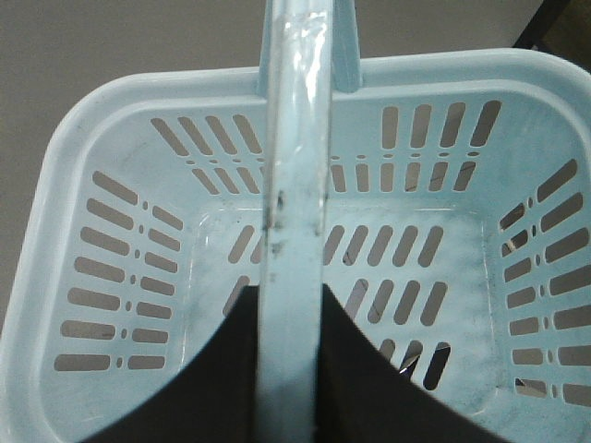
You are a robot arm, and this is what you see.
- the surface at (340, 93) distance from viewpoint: 224 mm
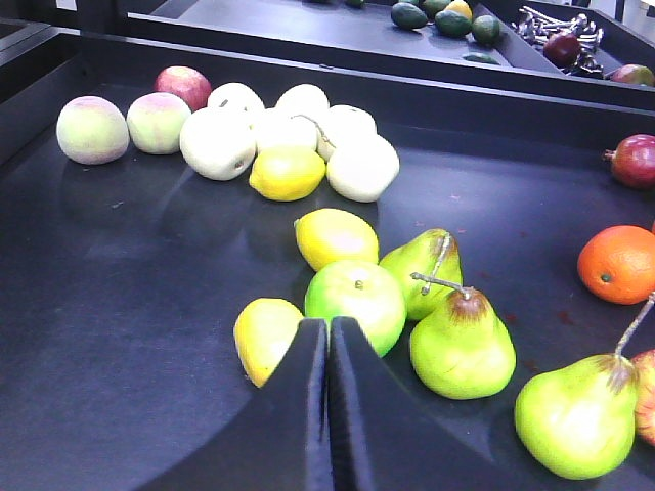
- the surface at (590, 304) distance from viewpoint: 513 mm
